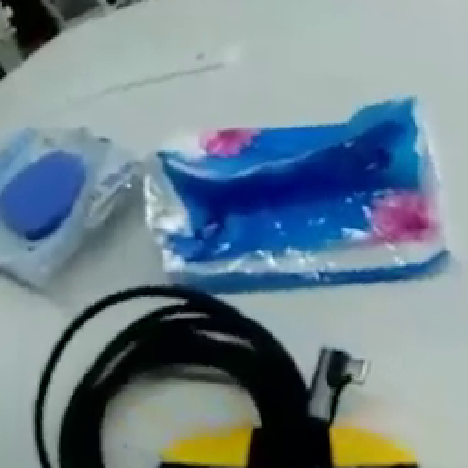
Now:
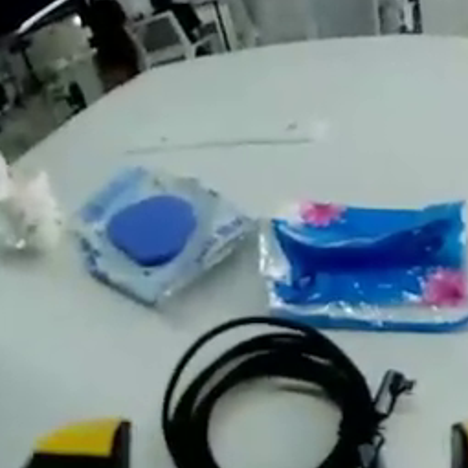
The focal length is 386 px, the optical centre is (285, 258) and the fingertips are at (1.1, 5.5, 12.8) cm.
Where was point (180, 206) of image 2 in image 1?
[69, 162]
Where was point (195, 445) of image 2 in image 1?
out of view
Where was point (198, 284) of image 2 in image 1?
[86, 253]
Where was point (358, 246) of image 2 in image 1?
[273, 172]
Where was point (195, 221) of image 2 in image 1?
[83, 176]
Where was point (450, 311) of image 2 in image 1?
[413, 248]
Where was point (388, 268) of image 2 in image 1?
[319, 199]
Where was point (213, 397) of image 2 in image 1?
[103, 400]
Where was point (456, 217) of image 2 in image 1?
[406, 118]
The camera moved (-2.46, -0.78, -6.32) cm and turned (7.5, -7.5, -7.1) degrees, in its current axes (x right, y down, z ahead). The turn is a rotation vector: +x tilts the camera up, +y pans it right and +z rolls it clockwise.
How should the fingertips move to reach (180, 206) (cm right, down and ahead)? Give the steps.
In image 1: (69, 162)
Lens distortion: too large to triangulate
Depth by eye ≈ 34.5 cm
Right of the camera ≈ -9.7 cm
Down from the camera ≈ -4.8 cm
From the fingertips = (right, down, depth) − fingertips = (-9.7, -4.8, 34.5) − (1.1, 5.5, 12.8) = (-10.8, -10.3, 21.7) cm
Is that point where the fingertips would close? no
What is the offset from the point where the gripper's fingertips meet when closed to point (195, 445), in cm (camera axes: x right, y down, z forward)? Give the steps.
In image 1: out of view, so can't triangulate
Depth by eye ≈ 18.0 cm
Right of the camera ≈ -4.7 cm
Down from the camera ≈ 9.7 cm
From the fingertips = (right, down, depth) − fingertips = (-4.7, 9.7, 18.0) − (1.1, 5.5, 12.8) = (-5.8, 4.2, 5.2) cm
Is that point where the fingertips would close? no
